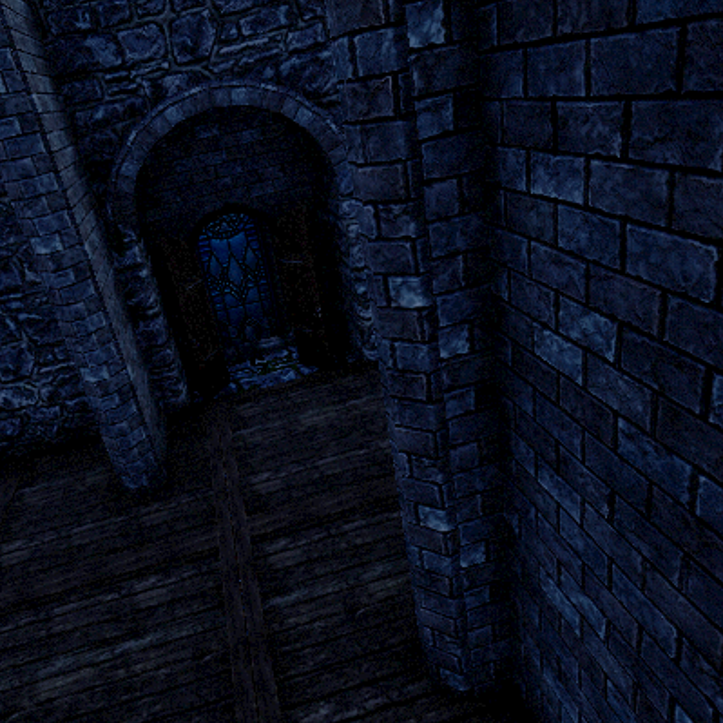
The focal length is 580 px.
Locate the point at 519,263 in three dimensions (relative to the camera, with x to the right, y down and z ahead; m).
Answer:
(0.69, -0.45, 2.74)

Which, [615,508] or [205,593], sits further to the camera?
[205,593]

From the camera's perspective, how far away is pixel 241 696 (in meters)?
4.53

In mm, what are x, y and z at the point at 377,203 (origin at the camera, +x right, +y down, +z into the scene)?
(62, -775, 2841)

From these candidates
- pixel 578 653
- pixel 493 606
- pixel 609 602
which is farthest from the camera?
pixel 493 606

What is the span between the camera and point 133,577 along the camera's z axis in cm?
579

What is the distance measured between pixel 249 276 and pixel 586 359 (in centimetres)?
933

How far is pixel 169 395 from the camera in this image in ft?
26.7

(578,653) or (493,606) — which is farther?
(493,606)

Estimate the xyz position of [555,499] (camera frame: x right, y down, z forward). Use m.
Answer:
(0.93, 0.67, 3.05)

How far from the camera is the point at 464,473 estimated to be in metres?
3.53

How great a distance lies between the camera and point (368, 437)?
24.5 feet

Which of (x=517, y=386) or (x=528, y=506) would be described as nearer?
(x=517, y=386)

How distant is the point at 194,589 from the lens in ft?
18.2

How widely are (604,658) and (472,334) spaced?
5.49 ft

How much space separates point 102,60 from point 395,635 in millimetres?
6883

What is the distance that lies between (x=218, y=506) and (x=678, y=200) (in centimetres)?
582

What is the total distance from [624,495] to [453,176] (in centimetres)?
154

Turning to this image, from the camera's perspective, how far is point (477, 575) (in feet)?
12.8

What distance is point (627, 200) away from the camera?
1.98m

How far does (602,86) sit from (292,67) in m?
6.13

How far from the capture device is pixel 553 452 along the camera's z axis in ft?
9.61

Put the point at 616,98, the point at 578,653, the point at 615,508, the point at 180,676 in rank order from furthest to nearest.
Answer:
the point at 180,676
the point at 578,653
the point at 615,508
the point at 616,98
